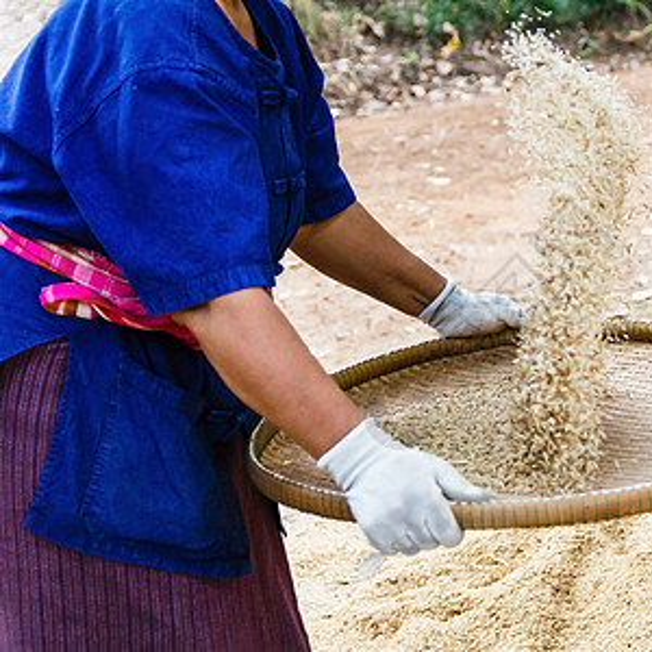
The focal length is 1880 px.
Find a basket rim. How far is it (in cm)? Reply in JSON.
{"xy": [579, 498], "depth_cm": 194.3}
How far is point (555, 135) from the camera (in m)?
2.343
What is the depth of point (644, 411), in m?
2.412
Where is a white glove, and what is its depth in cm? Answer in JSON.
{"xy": [398, 490], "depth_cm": 197.4}
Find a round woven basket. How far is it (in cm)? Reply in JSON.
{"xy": [646, 420], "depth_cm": 238.5}
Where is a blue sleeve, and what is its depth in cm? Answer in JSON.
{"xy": [172, 187], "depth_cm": 193.3}
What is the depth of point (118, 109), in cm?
193.9
